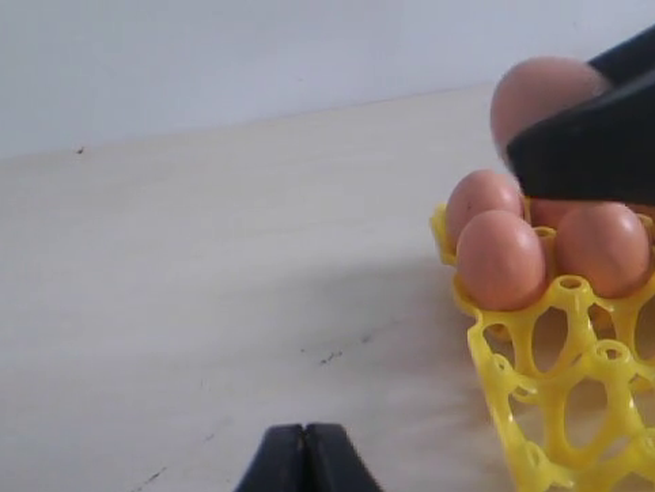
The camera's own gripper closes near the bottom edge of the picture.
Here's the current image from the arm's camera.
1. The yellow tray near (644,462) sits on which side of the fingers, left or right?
Confirmed: right.
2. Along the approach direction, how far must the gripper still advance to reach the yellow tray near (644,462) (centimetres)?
Close to 10.6 cm.
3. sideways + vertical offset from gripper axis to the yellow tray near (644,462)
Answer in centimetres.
It's 12.4 cm right and 7.0 cm down in the gripper's frame.
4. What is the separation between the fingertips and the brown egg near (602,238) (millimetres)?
I estimate 248 mm.
